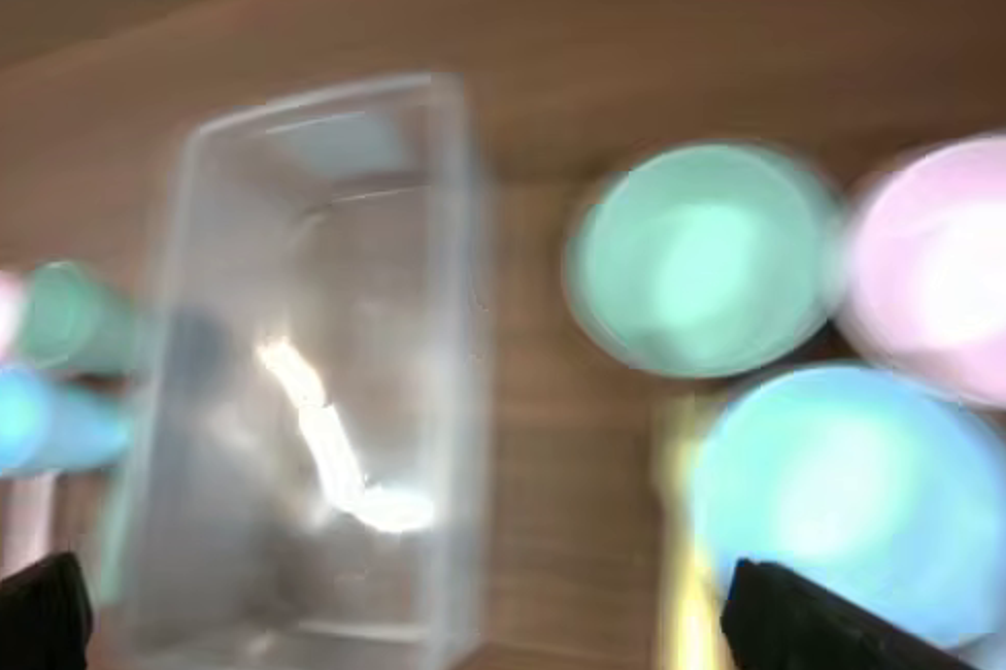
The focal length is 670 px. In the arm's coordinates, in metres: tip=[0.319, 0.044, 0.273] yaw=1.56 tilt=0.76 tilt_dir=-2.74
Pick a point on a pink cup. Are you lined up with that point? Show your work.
Pink cup: pixel (969, 233)
Where the gripper would land if lowered vertically: (617, 535)
Error right in the image ≈ 0.177 m
Error up in the image ≈ 0.144 m
Image right, in the arm's axes = (cos(yaw), sin(yaw)) = (cos(1.56), sin(1.56)) = (0.011, 1.000)
Image up, in the arm's axes = (-sin(yaw), cos(yaw)) = (-1.000, 0.011)
Move = error right · image right + error up · image up = 0.177 · (0.011, 1.000) + 0.144 · (-1.000, 0.011) = (-0.142, 0.179) m
Goal = tip + move = (0.319, 0.044) + (-0.142, 0.179) = (0.177, 0.223) m
Distance to move = √((-0.142)² + 0.179²) = 0.228 m
Lined up (within 0.02 m)? 0.228 ≥ 0.02, so no
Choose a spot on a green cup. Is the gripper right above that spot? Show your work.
Green cup: pixel (81, 330)
Where the gripper would land if lowered vertically: (617, 535)
Error right in the image ≈ -0.329 m
Error up in the image ≈ 0.127 m
Image right, in the arm's axes = (cos(yaw), sin(yaw)) = (cos(1.56), sin(1.56)) = (0.011, 1.000)
Image up, in the arm's axes = (-sin(yaw), cos(yaw)) = (-1.000, 0.011)
Move = error right · image right + error up · image up = -0.329 · (0.011, 1.000) + 0.127 · (-1.000, 0.011) = (-0.131, -0.328) m
Goal = tip + move = (0.319, 0.044) + (-0.131, -0.328) = (0.188, -0.284) m
Distance to move = √((-0.131)² + (-0.328)²) = 0.353 m
Lined up (within 0.02 m)? 0.353 ≥ 0.02, so no
